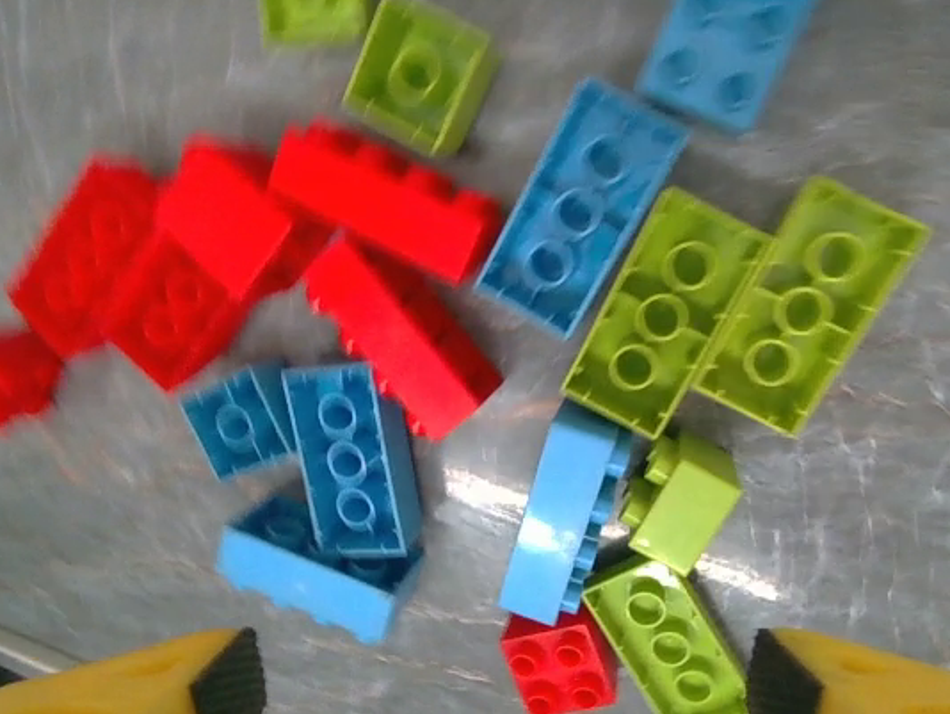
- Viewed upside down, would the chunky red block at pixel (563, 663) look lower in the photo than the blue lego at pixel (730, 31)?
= no
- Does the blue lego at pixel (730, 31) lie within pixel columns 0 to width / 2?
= no
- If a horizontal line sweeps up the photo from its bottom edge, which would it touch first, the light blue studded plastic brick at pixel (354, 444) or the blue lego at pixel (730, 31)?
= the light blue studded plastic brick
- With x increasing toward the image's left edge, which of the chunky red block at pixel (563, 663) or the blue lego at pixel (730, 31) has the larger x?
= the chunky red block
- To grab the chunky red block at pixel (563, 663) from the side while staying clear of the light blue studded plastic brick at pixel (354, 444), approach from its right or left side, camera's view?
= right
